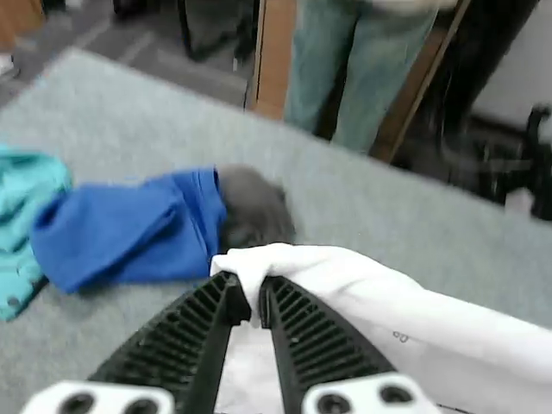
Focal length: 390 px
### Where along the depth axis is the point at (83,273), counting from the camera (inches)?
15.5 in.

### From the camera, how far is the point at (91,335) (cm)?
39.3 cm.

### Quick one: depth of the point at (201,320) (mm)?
100 mm.

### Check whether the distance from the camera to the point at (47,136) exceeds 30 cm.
Yes.

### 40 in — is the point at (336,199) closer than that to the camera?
Yes.

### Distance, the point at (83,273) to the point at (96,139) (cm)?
23.6 cm.

